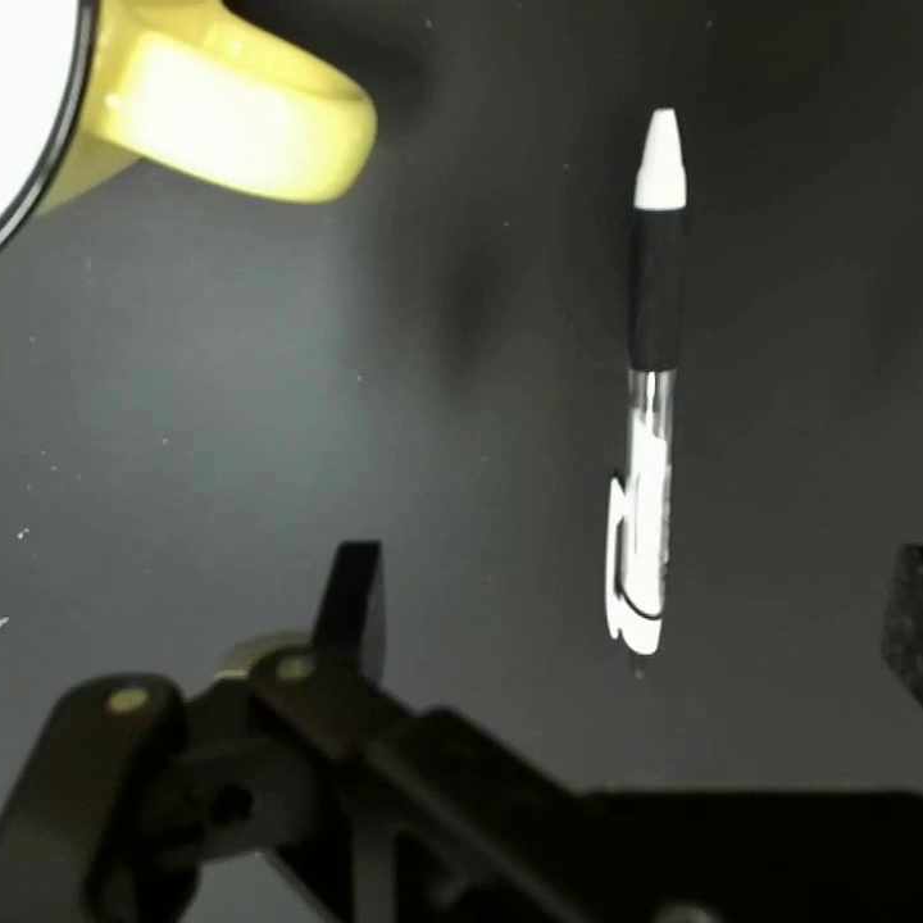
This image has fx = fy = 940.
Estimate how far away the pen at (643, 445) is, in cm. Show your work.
Physical size ~ 13.0 cm
Opposite edges: (631, 650), (663, 110)
Size in pixels = sqrt((663 - 631)**2 + (650 - 110)**2) = 541 px
Distance = focal length * physical size / size in pixels = 940 * 13.0 / 541 = 22.6 cm
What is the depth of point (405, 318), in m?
0.213
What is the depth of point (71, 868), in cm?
8.3
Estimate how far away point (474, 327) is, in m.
0.213
